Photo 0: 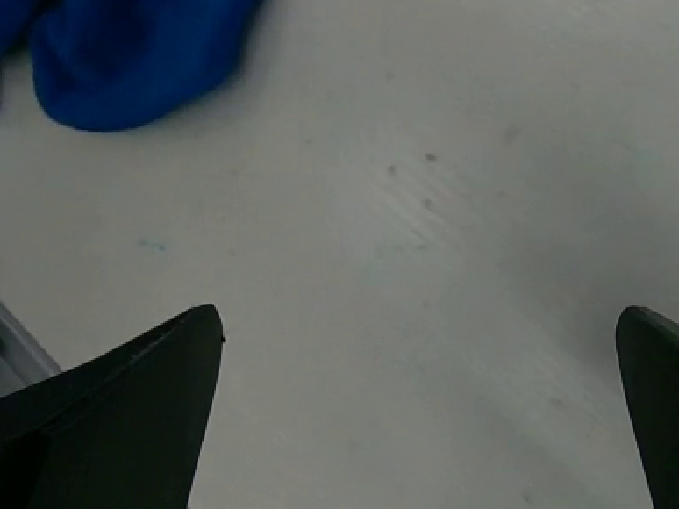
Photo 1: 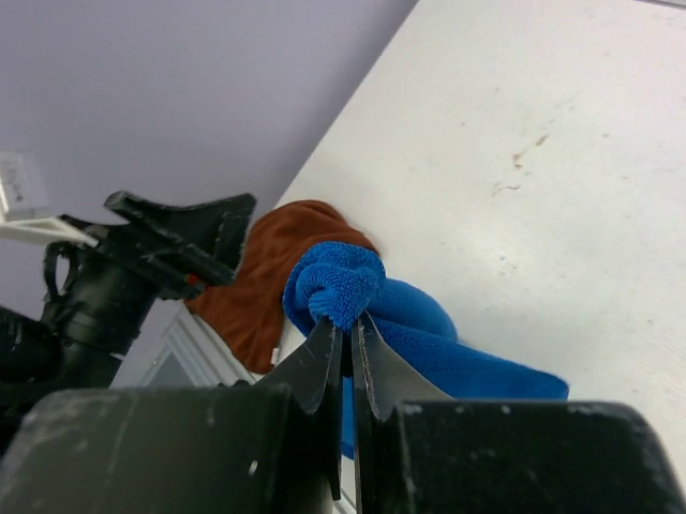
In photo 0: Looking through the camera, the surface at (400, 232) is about 24.7 centimeters away.
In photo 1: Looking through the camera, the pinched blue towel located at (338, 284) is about 13.1 centimeters away.
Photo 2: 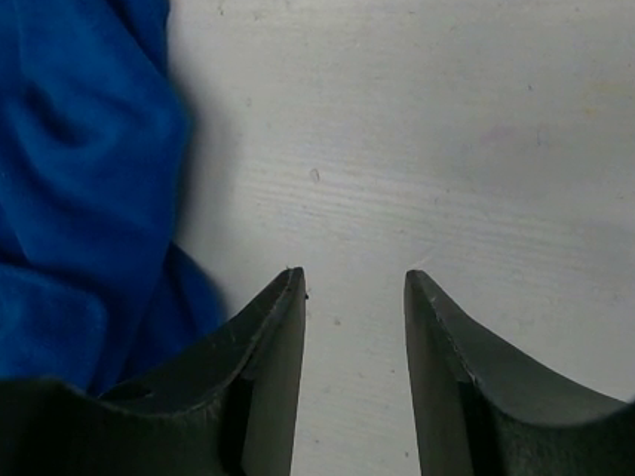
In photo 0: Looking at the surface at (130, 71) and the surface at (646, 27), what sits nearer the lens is the surface at (646, 27).
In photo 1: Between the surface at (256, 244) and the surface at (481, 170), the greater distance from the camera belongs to the surface at (256, 244).
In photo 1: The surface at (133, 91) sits 50.3 centimeters from the camera.
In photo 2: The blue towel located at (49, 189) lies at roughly 24.3 centimeters from the camera.
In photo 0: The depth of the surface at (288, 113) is 26.6 centimeters.
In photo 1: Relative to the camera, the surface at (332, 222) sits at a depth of 58.8 centimeters.
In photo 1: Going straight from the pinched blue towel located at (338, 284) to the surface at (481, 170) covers 46.8 centimeters.
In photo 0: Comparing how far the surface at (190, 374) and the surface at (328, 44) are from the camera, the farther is the surface at (328, 44).
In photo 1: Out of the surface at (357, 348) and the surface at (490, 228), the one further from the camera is the surface at (490, 228).
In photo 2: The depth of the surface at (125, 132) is 23.6 centimeters.
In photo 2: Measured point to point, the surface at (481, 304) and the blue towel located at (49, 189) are 17.9 centimeters apart.
